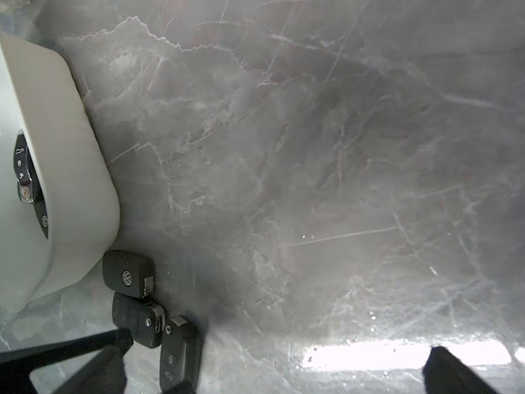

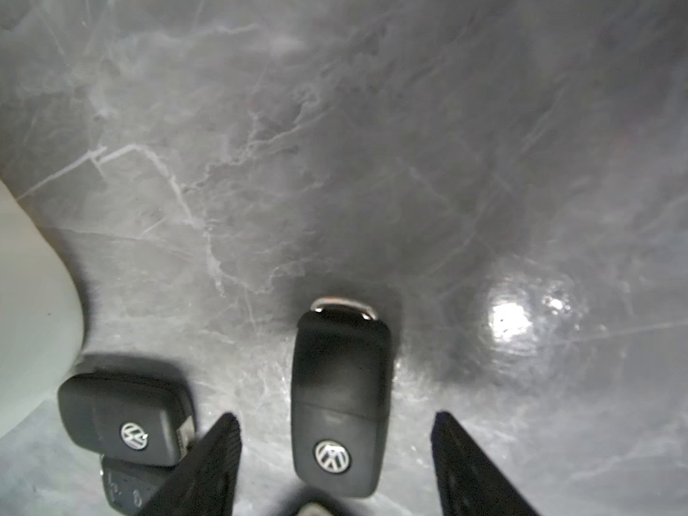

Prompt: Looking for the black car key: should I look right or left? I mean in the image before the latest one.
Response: left

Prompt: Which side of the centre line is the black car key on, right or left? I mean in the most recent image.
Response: left

